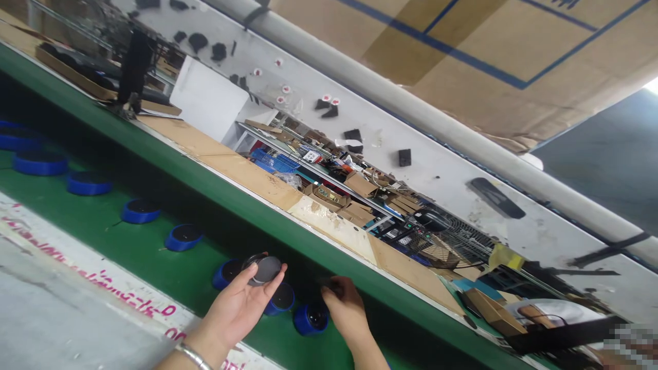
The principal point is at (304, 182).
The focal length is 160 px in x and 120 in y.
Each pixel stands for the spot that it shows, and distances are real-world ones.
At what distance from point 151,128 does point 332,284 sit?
1021 mm

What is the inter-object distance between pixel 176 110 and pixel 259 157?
5.153ft

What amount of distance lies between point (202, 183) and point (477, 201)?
65.7 cm

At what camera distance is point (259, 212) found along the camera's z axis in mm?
582

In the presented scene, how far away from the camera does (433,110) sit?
98mm

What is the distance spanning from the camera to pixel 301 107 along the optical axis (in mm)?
115

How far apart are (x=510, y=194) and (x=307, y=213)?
68.7 centimetres

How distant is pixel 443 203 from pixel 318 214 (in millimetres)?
720

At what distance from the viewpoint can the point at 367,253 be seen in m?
0.730

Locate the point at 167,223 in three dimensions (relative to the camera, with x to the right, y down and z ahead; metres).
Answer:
(-0.320, 0.126, 0.375)

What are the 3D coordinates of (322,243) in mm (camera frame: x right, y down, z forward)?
(67, 307, 612)

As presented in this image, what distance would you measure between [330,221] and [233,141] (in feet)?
6.804

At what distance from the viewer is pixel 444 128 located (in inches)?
3.93

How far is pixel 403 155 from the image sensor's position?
0.361 ft

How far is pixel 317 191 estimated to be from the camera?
202.2 cm

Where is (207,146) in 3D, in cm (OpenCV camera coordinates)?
(-50.2, -25.2, 83.4)

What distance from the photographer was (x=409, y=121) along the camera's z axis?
0.103m

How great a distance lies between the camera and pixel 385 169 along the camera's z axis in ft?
0.383
